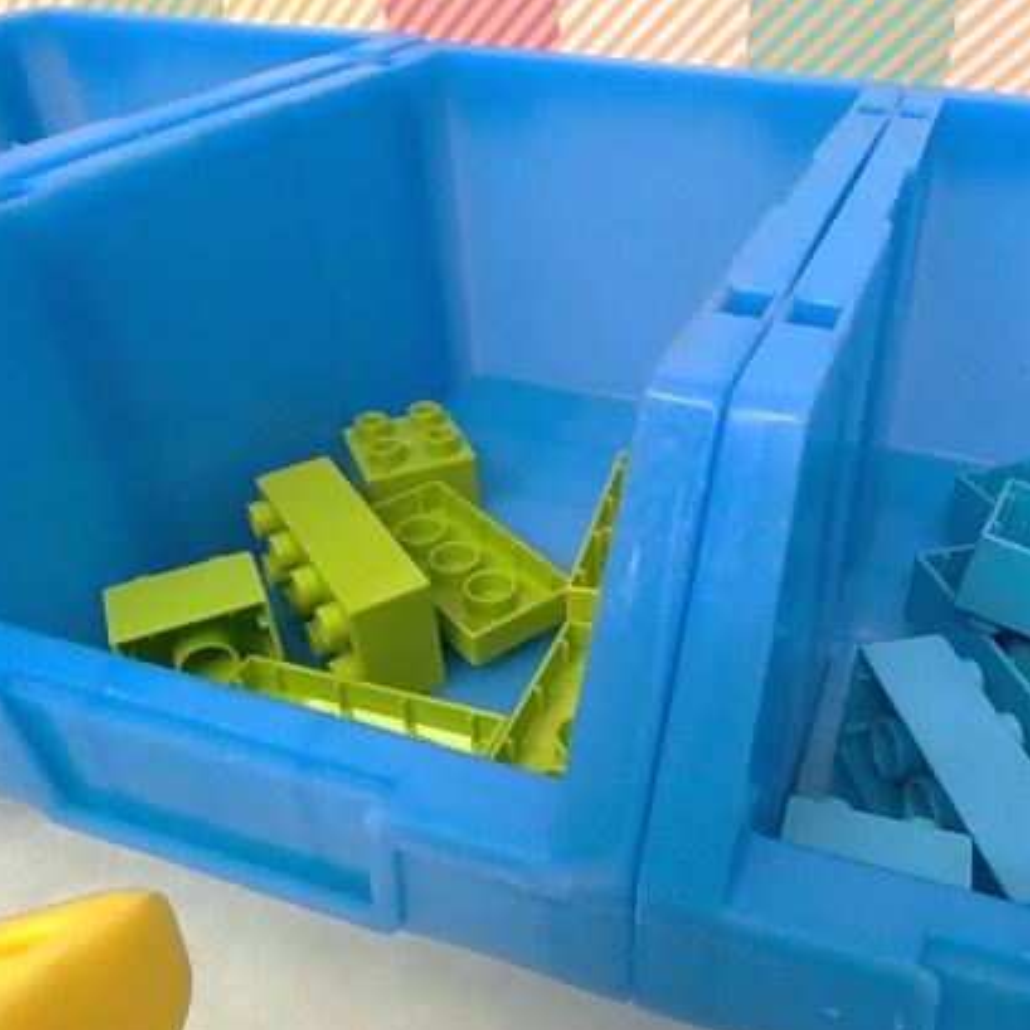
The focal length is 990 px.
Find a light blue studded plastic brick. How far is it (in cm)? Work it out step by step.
Position in the image: (905, 844)
Opposite edges: (788, 813), (970, 861)
Size in pixels = √((970 − 788)² + (861 − 813)²) = 188 px
Actual size ≈ 3.1 cm
Distance from the camera = focal length × actual size / size in pixels = 990 × 3.1 / 188 = 16.3 cm
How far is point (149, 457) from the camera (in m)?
0.221
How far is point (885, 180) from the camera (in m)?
0.205
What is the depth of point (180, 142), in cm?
21.5
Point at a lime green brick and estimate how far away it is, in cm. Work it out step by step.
Position in the image: (361, 600)
Opposite edges: (297, 613), (403, 549)
Size in pixels = √((403 − 297)² + (613 − 549)²) = 124 px
Actual size ≈ 2.8 cm
Distance from the camera = focal length × actual size / size in pixels = 990 × 2.8 / 124 = 22.4 cm
